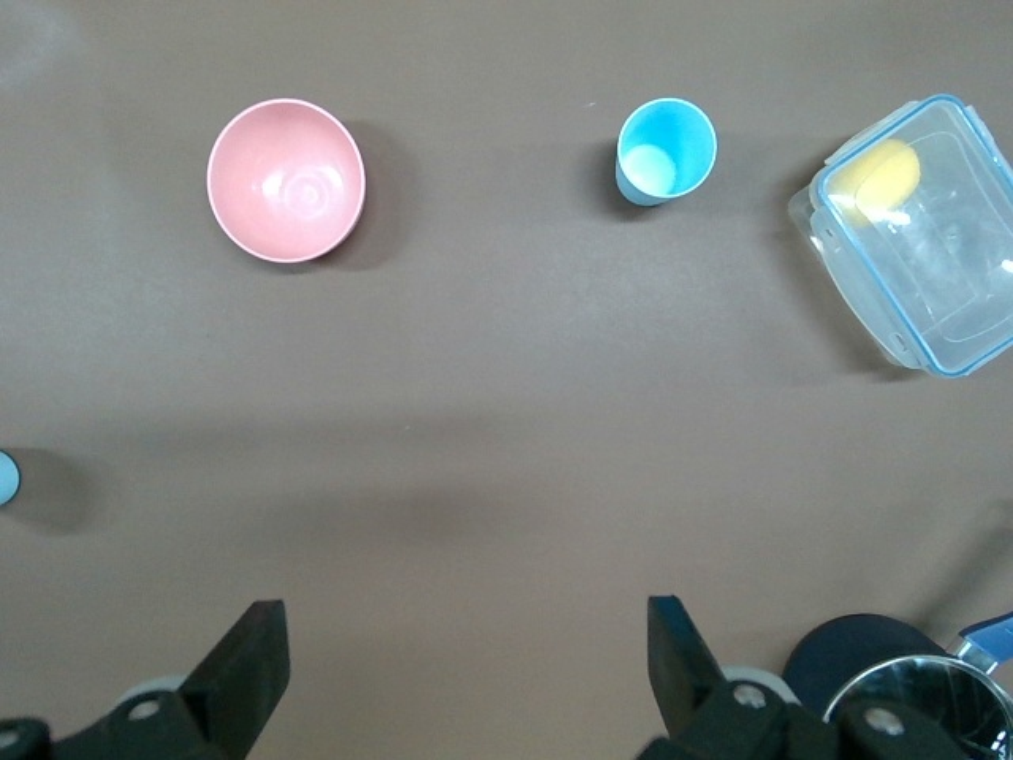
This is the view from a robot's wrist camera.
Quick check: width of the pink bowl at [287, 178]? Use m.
Close to 0.136 metres.
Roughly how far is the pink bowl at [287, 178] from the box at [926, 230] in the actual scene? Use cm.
Estimated: 55.1 centimetres.
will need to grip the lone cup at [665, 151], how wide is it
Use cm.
Something like 8.2 centimetres.
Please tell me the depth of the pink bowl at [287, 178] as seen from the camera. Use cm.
It's about 55.2 centimetres away.
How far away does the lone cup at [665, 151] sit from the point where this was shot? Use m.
0.544 metres.
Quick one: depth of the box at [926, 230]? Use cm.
The box at [926, 230] sits about 50.0 centimetres away.
